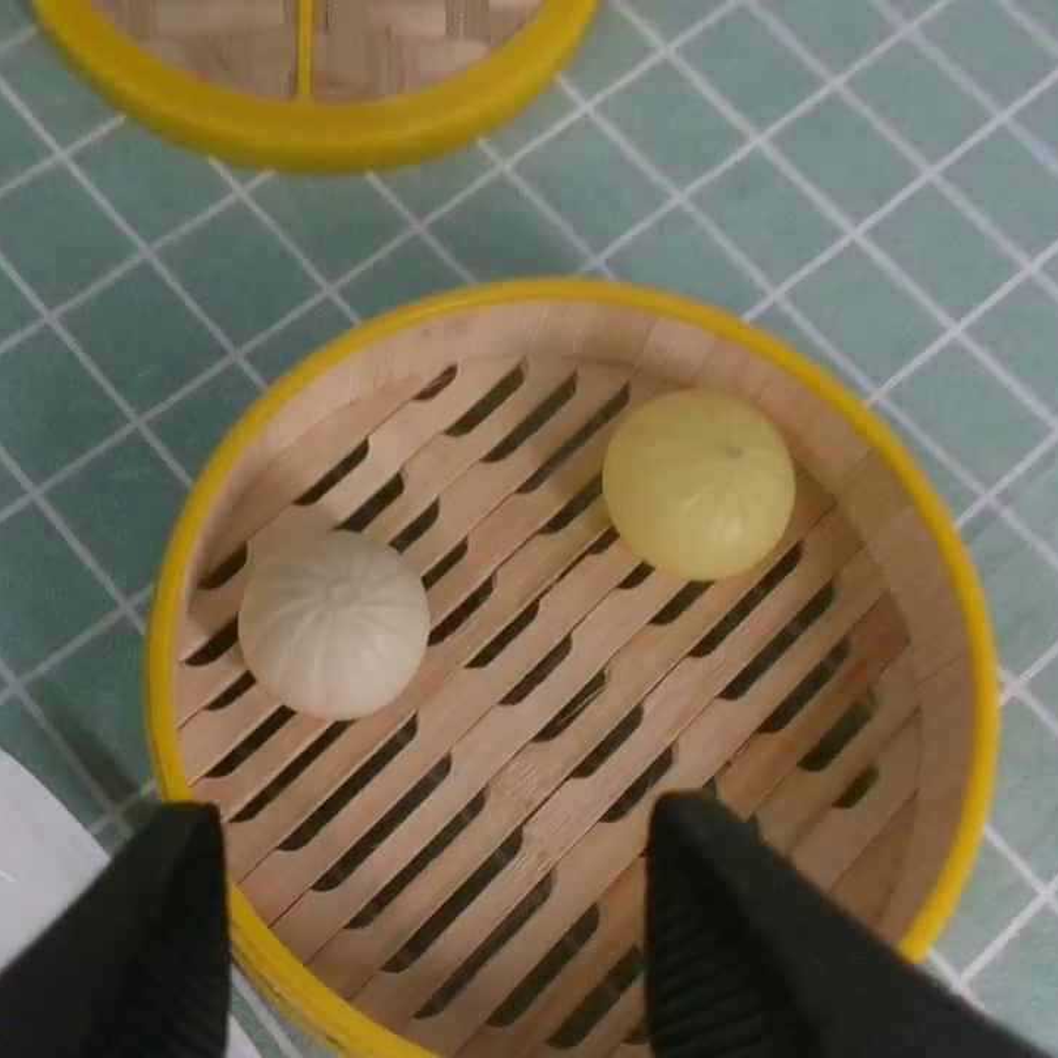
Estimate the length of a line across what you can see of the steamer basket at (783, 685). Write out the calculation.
True span ≈ 22.3 cm
Edges: (149, 669), (994, 669)
Span in pixels = 994 − 149 = 845 px
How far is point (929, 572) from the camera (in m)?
0.38
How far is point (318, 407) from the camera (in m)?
0.40
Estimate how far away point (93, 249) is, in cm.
46.1
